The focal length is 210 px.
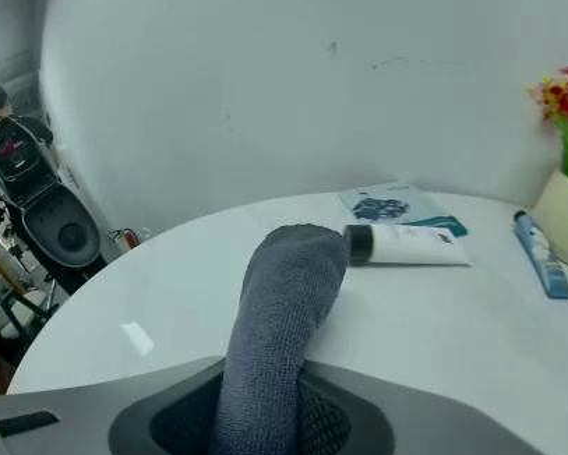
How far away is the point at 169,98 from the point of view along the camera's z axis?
0.495m

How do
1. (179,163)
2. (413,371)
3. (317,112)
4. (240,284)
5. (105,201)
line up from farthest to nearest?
1. (105,201)
2. (179,163)
3. (317,112)
4. (240,284)
5. (413,371)

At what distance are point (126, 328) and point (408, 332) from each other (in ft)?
0.877

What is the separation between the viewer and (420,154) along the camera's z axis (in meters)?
0.291

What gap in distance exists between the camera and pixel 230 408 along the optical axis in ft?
0.201

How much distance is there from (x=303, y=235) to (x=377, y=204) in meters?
0.209

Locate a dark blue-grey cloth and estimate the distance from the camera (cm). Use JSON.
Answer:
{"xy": [274, 328], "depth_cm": 8.1}

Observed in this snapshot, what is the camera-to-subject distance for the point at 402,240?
0.190m

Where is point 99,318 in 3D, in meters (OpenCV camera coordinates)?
(-0.227, 0.108, 0.188)

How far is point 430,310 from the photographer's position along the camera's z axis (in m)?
0.148

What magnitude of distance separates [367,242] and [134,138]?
2.956 feet

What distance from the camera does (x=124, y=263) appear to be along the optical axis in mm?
290

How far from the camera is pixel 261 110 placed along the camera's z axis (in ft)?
1.284

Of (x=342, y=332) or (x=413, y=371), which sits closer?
(x=413, y=371)

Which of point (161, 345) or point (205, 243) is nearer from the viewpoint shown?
point (161, 345)

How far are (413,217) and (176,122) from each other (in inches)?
23.80

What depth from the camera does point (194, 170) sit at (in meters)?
0.591

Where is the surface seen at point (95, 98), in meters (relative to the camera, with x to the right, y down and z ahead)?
(-0.855, -0.657, 0.711)
